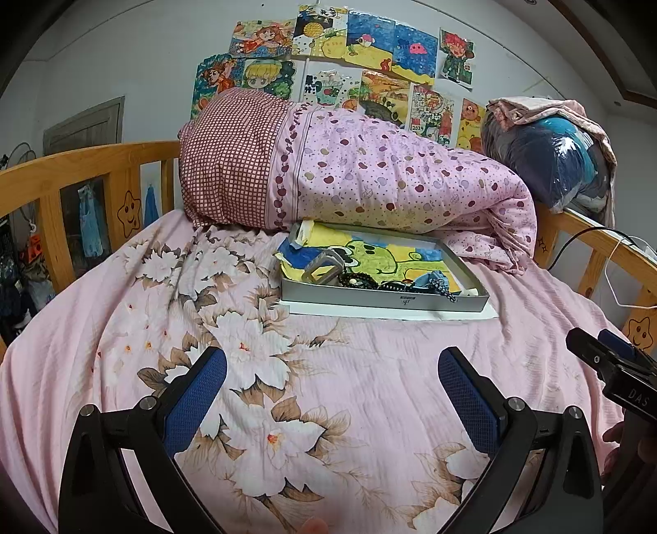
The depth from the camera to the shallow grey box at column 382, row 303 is 359 mm.
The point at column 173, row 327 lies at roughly 254 mm from the camera.
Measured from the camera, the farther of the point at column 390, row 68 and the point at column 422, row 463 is the point at column 390, row 68.
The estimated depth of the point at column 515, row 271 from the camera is 505 mm.
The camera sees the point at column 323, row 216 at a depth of 525 mm.
